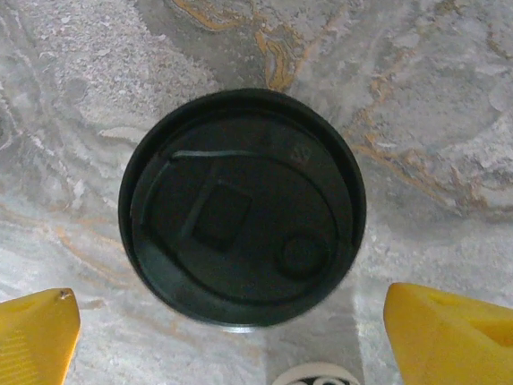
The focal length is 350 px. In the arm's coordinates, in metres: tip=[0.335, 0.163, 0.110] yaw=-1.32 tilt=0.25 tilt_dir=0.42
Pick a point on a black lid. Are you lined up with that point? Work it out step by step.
Black lid: pixel (243, 197)
Where the gripper would land: (233, 263)
Offset right in the image ≈ 0.003 m
Offset up in the image ≈ 0.022 m
Image right, in the arm's axes = (cos(yaw), sin(yaw)) = (cos(-1.32), sin(-1.32)) = (0.248, -0.969)
Image up, in the arm's axes = (-sin(yaw), cos(yaw)) = (0.969, 0.248)
Move = offset right · image right + offset up · image up = 0.003 · (0.248, -0.969) + 0.022 · (0.969, 0.248) = (0.022, 0.003) m
Goal = tip + move = (0.335, 0.163) + (0.022, 0.003) = (0.357, 0.166) m
Length of the move = √(0.022² + 0.003²) = 0.022 m
Lined up (within 0.02 m)? 0.022 ≥ 0.02, so no
